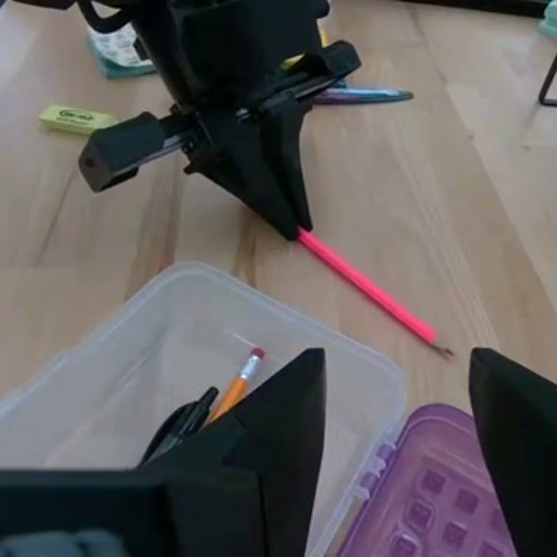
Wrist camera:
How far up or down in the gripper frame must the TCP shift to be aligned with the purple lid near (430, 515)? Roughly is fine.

Just 12 cm down.

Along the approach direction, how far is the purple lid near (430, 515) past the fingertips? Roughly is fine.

Roughly 7 cm ahead of the tips.

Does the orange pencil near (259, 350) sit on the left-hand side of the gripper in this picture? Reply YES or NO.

YES

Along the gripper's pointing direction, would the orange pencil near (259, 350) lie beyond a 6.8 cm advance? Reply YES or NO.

YES

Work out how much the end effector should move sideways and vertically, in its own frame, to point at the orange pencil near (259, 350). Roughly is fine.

It's 6 cm left and 7 cm down.

